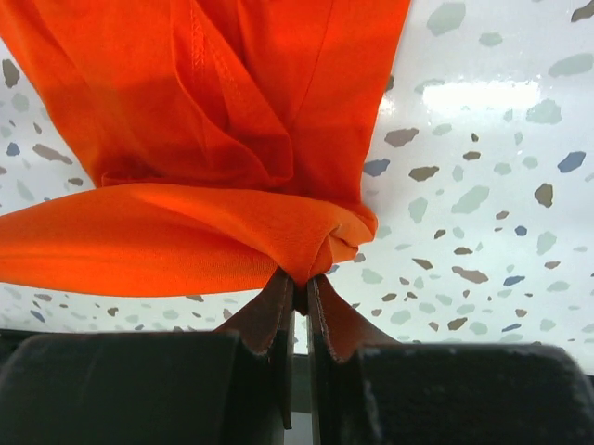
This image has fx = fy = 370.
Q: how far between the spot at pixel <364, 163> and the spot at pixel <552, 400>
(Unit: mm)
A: 228mm.
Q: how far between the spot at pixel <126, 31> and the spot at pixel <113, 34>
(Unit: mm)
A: 9mm.
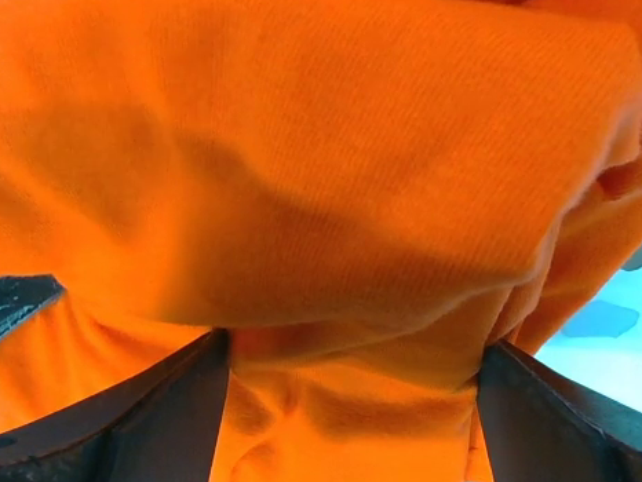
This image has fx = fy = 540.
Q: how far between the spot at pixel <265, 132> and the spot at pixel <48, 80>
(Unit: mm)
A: 37mm.
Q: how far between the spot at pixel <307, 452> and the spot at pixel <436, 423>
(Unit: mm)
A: 39mm.
